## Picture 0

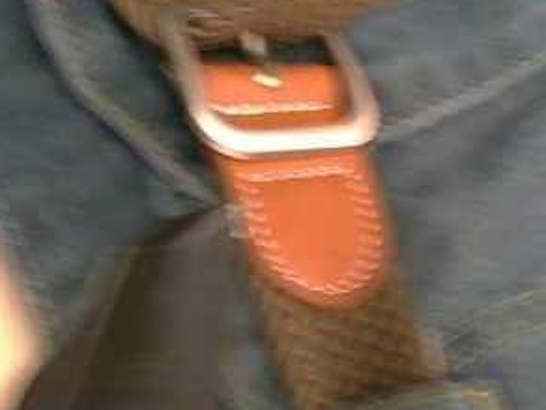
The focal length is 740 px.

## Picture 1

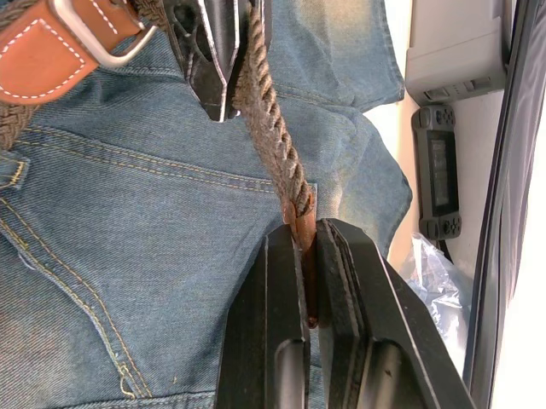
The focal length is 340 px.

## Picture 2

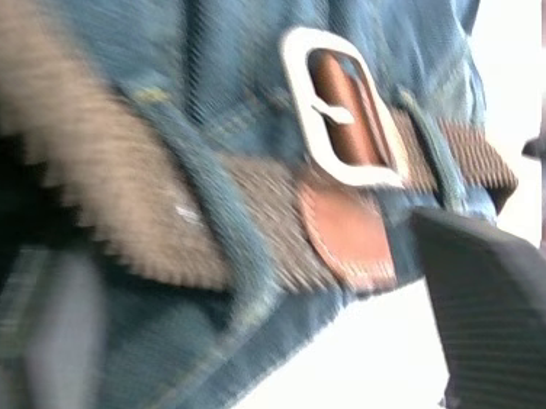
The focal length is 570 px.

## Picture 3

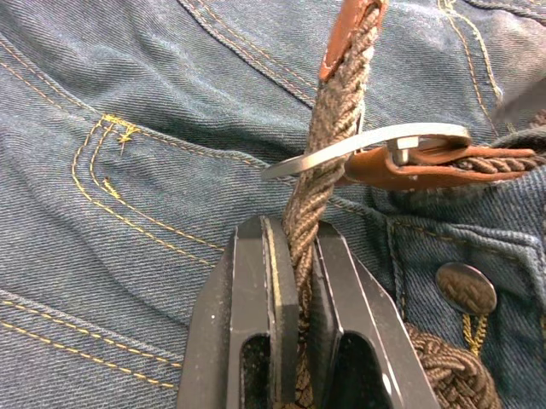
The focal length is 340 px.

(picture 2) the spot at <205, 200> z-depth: 9.6 cm
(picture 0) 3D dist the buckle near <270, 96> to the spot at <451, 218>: 4.8 cm
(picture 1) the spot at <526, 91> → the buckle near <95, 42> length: 46.8 cm
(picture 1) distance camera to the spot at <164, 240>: 19.2 cm
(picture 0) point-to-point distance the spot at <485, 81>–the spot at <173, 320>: 12.9 cm
